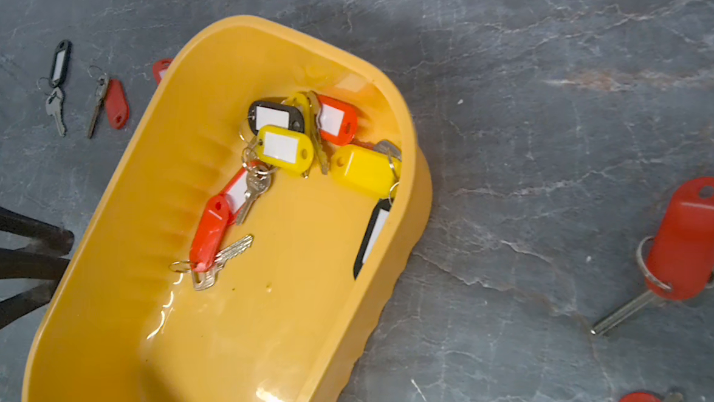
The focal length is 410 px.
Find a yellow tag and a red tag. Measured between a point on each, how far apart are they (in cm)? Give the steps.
Yellow tag: pixel (285, 147), depth ~ 24.4 cm
Red tag: pixel (698, 218), depth ~ 16.0 cm
Offset across the image ~ 18.5 cm
Depth offset = 24.4 - 16.0 = 8.4 cm
Straight-line distance = sqrt(offset across the image**2 + depth offset**2) = sqrt(18.5**2 + 8.4**2) = 20.3 cm
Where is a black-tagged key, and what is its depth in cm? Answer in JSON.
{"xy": [265, 114], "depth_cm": 25.4}
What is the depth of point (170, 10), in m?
0.35
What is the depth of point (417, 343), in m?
0.21
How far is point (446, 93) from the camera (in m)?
0.23
